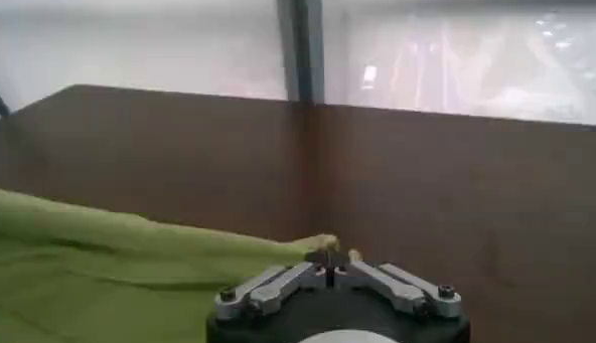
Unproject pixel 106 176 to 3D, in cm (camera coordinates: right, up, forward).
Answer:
(-27.7, -0.7, 48.2)

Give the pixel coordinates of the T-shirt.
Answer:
(107, 269)

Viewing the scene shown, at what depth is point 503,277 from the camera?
0.943 feet

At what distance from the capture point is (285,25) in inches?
29.93

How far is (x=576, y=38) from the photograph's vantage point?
0.586m

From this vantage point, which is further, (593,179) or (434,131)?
(434,131)

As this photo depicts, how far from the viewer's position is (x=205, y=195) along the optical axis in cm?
42.3

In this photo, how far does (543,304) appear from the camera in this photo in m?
0.263

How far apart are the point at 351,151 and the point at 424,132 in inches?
4.82

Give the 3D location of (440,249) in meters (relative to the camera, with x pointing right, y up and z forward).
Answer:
(0.142, -0.078, 0.319)

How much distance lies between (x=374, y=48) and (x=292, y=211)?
0.501 m

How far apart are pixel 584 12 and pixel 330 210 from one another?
60.3 cm

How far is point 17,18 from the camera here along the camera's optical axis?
38.60 inches

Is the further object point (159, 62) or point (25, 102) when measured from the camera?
point (25, 102)

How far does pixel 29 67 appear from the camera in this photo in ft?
3.549

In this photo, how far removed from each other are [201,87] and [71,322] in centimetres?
73.4

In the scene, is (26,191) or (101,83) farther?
(101,83)

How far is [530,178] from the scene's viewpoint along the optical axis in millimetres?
390
